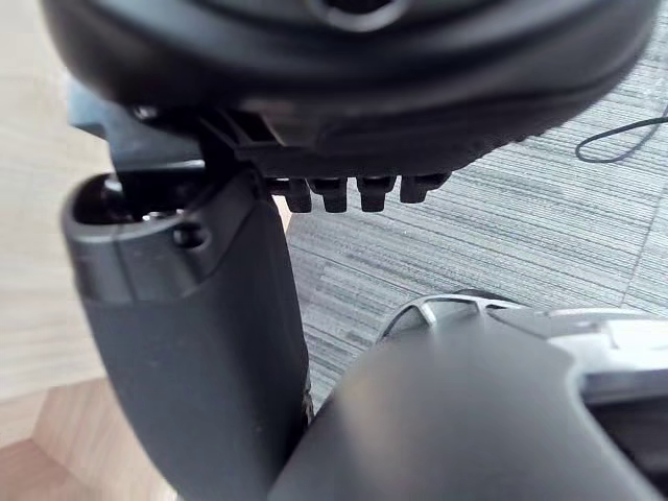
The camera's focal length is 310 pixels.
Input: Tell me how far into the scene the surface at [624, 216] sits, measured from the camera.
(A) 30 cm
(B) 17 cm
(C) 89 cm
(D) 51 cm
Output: D
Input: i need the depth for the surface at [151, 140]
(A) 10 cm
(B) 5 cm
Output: B
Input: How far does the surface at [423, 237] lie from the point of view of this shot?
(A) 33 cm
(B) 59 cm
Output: B
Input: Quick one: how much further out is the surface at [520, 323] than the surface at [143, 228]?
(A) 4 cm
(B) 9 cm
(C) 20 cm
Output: A
